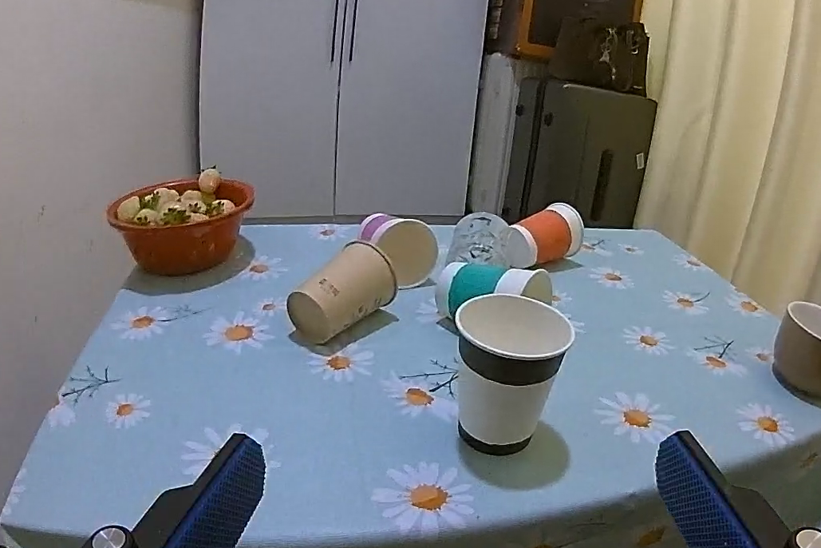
the black-banded cup at (525, 323) width, estimated (centimetres): 6
the brown paper cup at (357, 283) - width (centimetres): 5
est. length of the brown paper cup at (357, 283) (centimetres): 10
true distance the beige mug at (818, 348) to the brown paper cup at (357, 283) (centimetres): 44
the black-banded cup at (525, 323) length (centimetres): 11
3D dist the teal-banded cup at (463, 280) to the black-banded cup at (525, 323) (centimetres): 13
